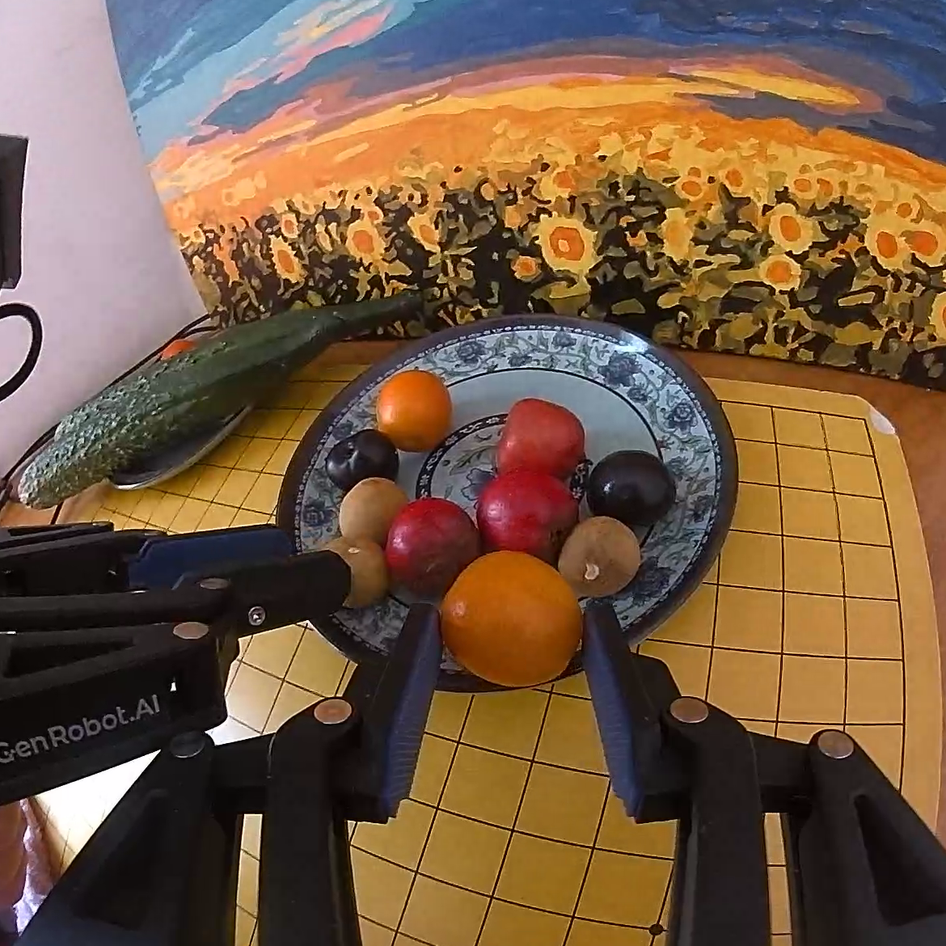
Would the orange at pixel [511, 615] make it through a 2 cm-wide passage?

nope

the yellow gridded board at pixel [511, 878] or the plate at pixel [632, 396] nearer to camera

The nearer one is the yellow gridded board.

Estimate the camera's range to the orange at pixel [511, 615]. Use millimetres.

I'd estimate 111 mm.

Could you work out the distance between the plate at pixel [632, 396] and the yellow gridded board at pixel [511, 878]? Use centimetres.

18.3 cm

